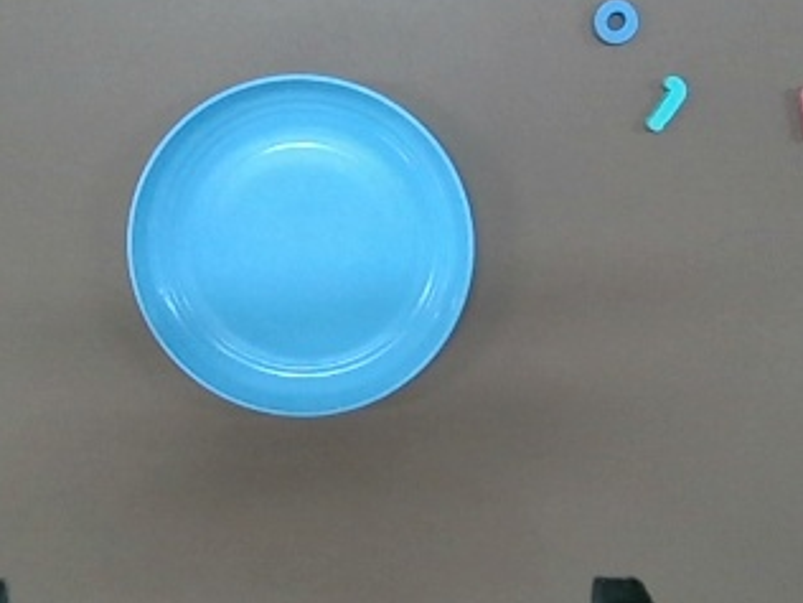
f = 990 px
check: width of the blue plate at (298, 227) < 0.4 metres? yes
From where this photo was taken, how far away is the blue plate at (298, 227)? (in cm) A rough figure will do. 58
